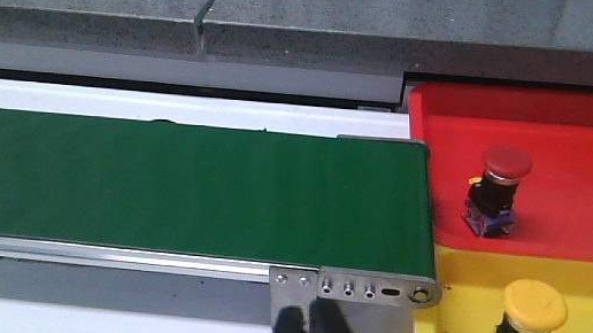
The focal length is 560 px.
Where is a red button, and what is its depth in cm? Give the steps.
Position in the image: (507, 161)
Edge pixels: (483, 161), (531, 161)
Apparent span = 531 - 483 = 48 px
Actual span ≈ 3.7 cm
Depth = focal length * actual span / apparent span = 560 * 3.7 / 48 = 43.2 cm
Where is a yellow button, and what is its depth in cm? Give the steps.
Position in the image: (534, 306)
Edge pixels: (505, 306), (565, 306)
Apparent span = 565 - 505 = 60 px
Actual span ≈ 3.5 cm
Depth = focal length * actual span / apparent span = 560 * 3.5 / 60 = 32.7 cm
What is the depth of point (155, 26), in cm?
60.1
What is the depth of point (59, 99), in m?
0.649
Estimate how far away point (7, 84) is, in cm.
67.1
